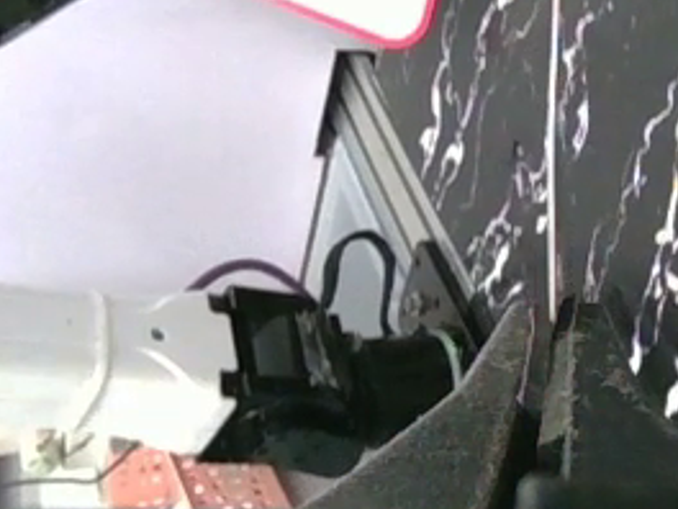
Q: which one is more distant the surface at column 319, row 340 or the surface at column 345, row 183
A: The surface at column 345, row 183.
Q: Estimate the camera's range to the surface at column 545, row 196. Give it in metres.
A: 0.546 metres.
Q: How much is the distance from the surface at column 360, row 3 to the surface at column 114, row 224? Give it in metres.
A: 0.331 metres.
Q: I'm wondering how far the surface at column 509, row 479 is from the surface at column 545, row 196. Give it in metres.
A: 0.470 metres.
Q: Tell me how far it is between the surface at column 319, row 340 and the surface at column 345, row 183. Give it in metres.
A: 0.295 metres.
